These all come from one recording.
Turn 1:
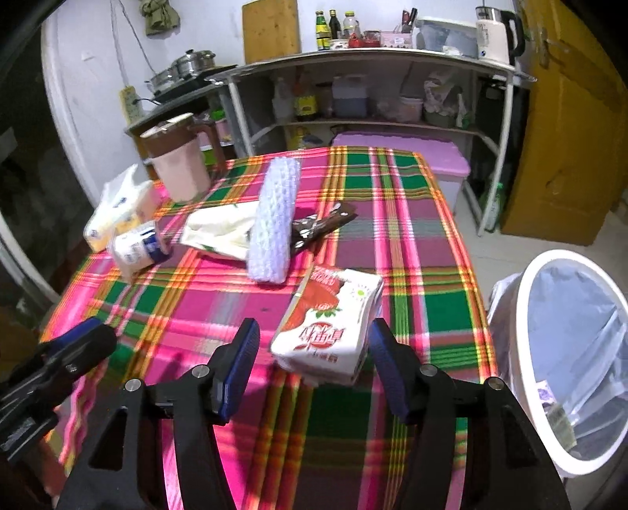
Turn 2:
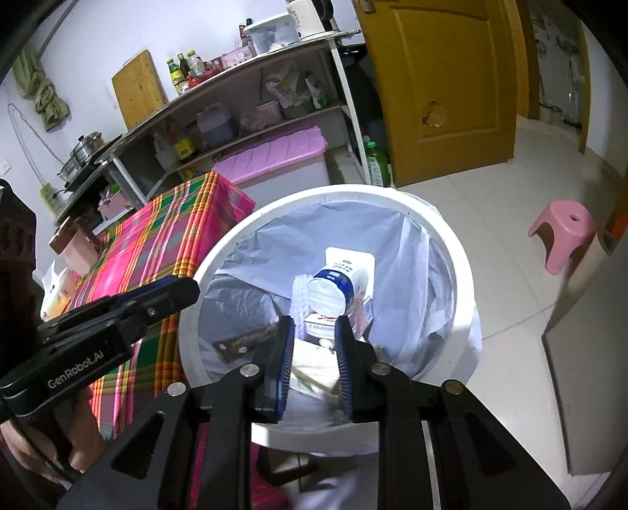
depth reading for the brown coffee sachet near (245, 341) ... 9.0 inches
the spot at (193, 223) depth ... 12.7 inches
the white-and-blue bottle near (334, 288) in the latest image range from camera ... 9.2 inches
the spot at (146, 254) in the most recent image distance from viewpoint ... 12.5 inches
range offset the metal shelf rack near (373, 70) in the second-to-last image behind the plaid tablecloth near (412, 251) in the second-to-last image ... 25.3 inches
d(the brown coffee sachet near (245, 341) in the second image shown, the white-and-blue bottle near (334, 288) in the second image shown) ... 4.1 inches
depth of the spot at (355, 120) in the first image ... 36.9 inches
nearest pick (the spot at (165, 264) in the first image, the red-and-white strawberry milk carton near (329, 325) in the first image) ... the red-and-white strawberry milk carton near (329, 325) in the first image
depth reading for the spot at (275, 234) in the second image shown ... 10.9 inches
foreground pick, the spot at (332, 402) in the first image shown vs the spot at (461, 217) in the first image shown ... the spot at (332, 402) in the first image shown
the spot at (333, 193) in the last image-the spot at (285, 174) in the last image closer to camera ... the spot at (333, 193) in the last image
